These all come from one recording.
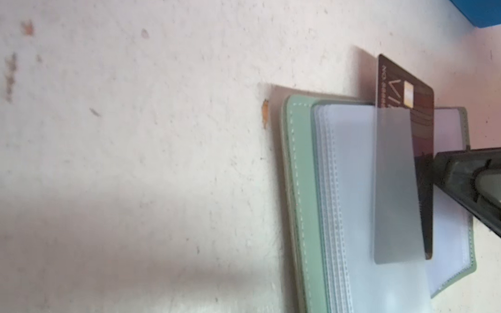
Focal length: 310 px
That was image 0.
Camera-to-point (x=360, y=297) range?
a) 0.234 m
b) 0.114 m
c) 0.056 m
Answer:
b)
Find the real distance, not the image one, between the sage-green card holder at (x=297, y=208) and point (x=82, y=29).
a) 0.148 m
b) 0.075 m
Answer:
b)
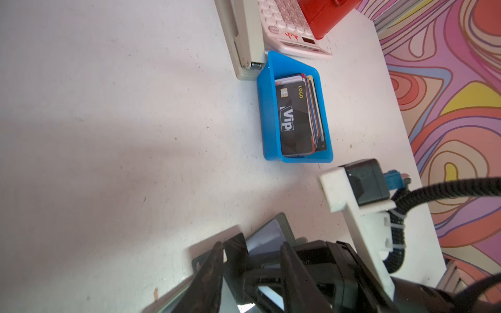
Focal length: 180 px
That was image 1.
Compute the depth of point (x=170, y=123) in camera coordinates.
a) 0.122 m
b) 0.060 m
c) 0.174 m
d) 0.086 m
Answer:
c)
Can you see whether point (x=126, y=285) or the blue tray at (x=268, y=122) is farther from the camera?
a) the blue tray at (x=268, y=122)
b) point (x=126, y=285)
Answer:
a)
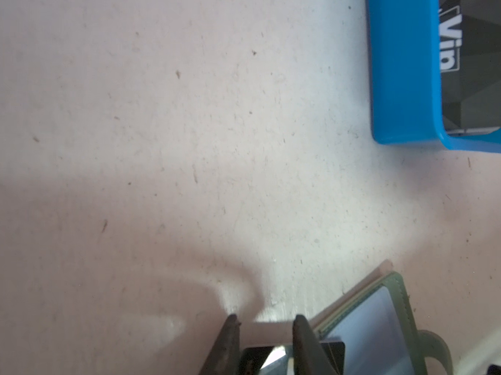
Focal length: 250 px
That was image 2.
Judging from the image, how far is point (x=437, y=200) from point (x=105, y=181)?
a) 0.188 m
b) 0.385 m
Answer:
a)
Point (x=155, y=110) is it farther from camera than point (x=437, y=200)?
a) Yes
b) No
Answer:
b)
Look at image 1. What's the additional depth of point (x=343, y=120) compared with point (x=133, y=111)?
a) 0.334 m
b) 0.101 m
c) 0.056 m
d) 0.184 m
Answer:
d)
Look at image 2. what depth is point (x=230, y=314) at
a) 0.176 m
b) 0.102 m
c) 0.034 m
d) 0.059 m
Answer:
b)
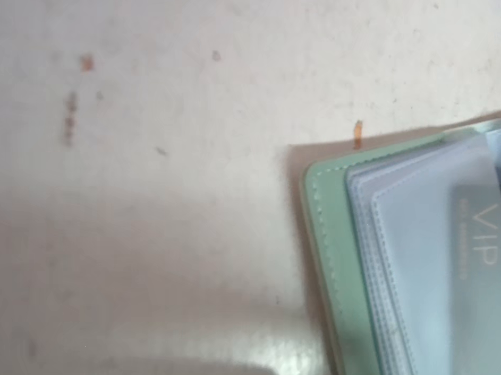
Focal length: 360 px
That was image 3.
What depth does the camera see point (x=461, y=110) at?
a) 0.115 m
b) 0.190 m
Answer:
a)
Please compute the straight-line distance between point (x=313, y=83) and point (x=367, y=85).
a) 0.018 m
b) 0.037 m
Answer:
a)
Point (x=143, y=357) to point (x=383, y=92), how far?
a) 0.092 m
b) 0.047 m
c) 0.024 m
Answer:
a)
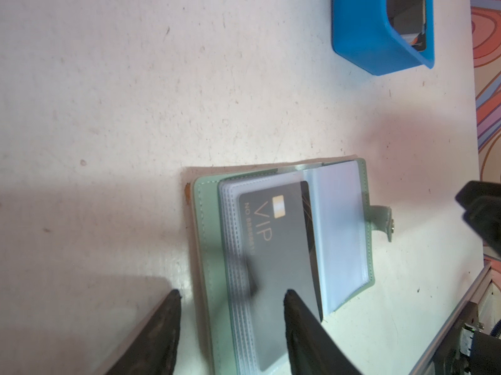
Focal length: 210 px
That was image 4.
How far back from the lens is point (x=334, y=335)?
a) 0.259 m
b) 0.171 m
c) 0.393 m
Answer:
b)
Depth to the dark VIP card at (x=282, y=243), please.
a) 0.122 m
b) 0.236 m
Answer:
a)
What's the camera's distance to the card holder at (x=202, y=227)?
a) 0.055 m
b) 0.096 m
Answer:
b)
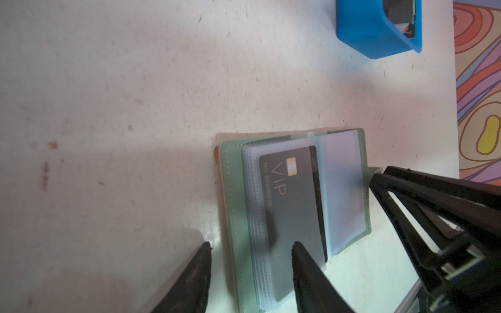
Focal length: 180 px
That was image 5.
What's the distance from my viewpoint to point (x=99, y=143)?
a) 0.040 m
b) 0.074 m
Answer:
b)
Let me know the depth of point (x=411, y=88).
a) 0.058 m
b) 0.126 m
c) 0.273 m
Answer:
c)
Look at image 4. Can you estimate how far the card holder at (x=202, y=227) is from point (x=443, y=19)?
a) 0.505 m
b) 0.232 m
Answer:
a)
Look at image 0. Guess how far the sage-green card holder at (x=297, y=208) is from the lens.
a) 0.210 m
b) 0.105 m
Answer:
b)
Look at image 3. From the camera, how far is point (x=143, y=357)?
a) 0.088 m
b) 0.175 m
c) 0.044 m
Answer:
a)
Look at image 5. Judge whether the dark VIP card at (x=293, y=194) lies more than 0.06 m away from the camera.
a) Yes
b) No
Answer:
a)
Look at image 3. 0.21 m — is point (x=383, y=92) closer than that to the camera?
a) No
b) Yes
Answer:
b)
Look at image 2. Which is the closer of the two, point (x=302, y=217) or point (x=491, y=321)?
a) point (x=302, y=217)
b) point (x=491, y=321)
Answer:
a)
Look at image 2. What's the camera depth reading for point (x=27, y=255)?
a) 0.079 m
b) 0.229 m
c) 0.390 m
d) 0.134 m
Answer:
a)
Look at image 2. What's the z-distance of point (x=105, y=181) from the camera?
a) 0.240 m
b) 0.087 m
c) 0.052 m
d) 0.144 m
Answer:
b)
